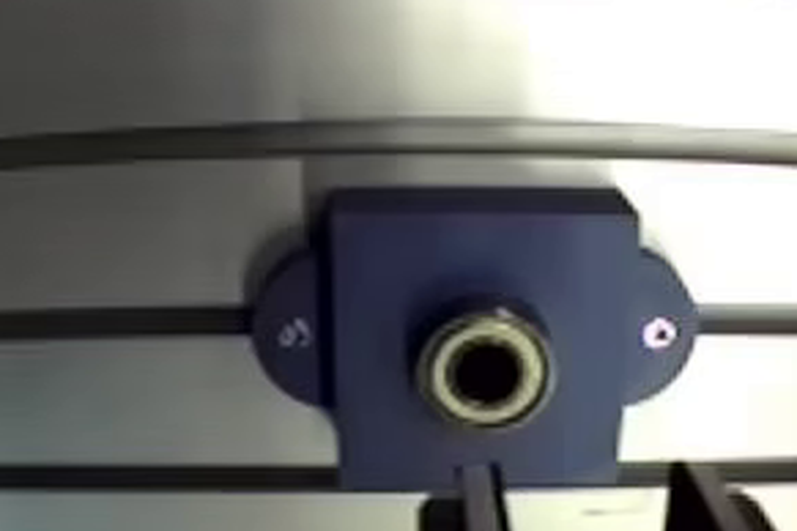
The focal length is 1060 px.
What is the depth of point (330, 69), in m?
0.253
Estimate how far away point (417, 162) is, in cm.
26.5
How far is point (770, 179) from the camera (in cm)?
26.7
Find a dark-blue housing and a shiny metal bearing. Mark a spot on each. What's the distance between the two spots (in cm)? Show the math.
Dark-blue housing: at (401, 261), depth ≈ 25.1 cm
Shiny metal bearing: at (483, 365), depth ≈ 26.0 cm
Offset across the image ≈ 3.2 cm
Depth offset = 26.0 − 25.1 = 0.9 cm
Straight-line distance = √(offset across the image² + depth offset²) = √(3.2² + 0.9²) = 3.3 cm
